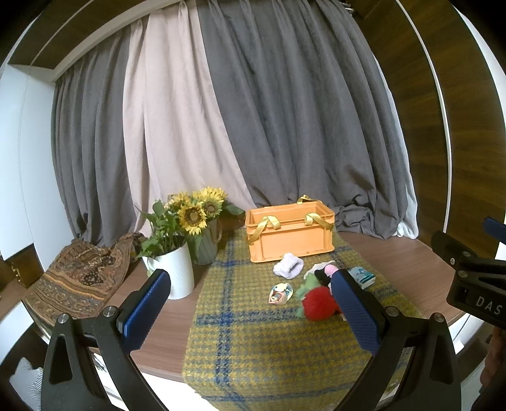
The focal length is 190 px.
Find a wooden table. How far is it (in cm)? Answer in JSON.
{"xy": [395, 262], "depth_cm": 47.4}
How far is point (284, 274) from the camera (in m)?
0.508
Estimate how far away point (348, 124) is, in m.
0.589
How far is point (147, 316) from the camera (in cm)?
7.4
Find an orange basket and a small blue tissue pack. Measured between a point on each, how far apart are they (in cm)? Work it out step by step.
Orange basket: pixel (289, 236), depth ≈ 60.4 cm
Small blue tissue pack: pixel (362, 276), depth ≈ 41.7 cm
Difference in the image plane ≈ 18.3 cm
Depth difference = 60.4 − 41.7 = 18.7 cm
Distance = √(difference in the image plane² + depth difference²) = √(18.3² + 18.7²) = 26.2 cm
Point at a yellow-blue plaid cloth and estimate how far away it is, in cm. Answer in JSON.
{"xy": [253, 335], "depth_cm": 34.5}
